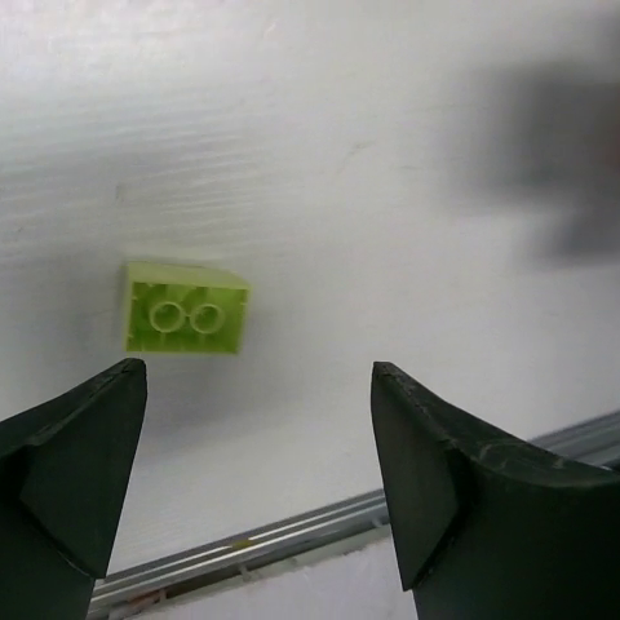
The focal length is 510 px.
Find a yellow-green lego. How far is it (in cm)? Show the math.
Position in the image: (182, 309)
Endpoints: (124, 307), (244, 308)
Size in pixels = sqrt((244 - 124)^2 + (308 - 307)^2) = 120 px
Physical size: about 4.7 cm
Distance from the camera = focal length * physical size / size in pixels = 510 * 4.7 / 120 = 20.0 cm
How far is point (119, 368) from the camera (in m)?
0.136
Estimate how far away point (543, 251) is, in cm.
27.5
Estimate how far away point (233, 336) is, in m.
0.210
